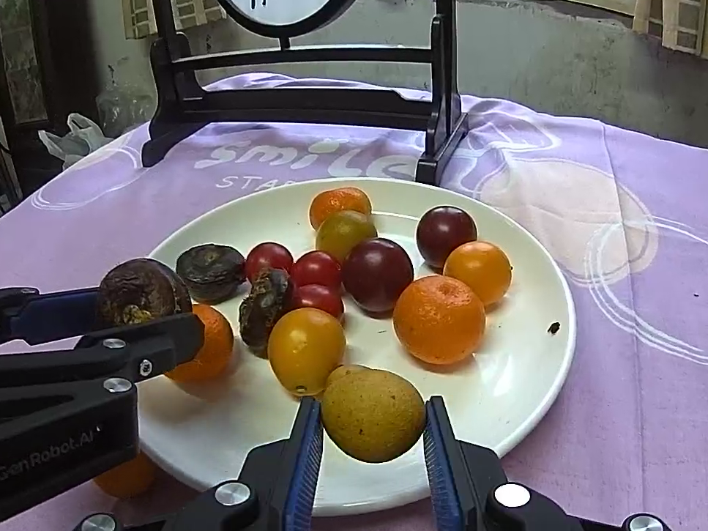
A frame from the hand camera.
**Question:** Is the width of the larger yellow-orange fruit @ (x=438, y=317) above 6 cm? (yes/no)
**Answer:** No

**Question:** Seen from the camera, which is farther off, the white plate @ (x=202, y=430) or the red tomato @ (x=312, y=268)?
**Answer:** Looks like the red tomato.

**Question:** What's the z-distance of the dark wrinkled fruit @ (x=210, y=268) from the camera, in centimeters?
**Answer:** 26.5 cm, roughly.

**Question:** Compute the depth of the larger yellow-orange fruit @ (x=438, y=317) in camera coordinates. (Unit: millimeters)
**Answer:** Approximately 210 mm.

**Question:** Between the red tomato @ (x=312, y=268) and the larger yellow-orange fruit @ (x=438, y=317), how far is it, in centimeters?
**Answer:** I get 8.3 cm.

